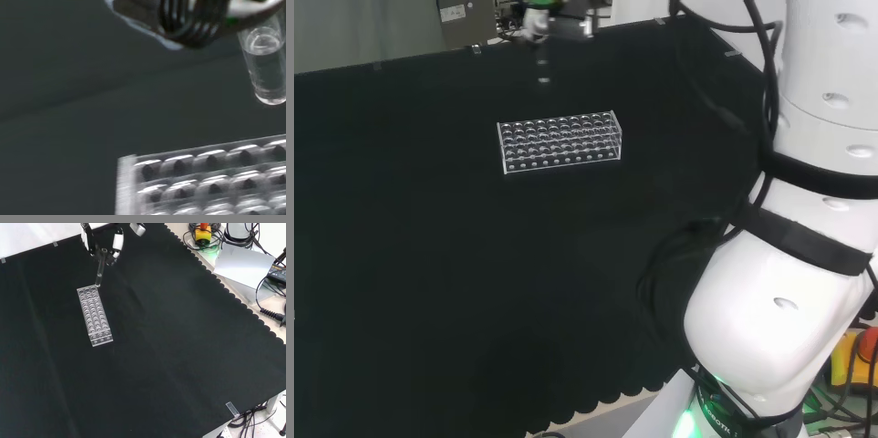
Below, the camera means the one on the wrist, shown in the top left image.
Between the surface at column 204, row 147 and the surface at column 54, row 49, the one that comes first in depth is the surface at column 204, row 147.
Of the surface at column 67, row 70 and the surface at column 172, row 133, the one with the larger depth is the surface at column 67, row 70.
Comparing the surface at column 237, row 68 with the surface at column 99, row 8, the nearer to the camera is the surface at column 237, row 68.
The surface at column 73, row 116 has a depth from the camera of 0.531 meters.
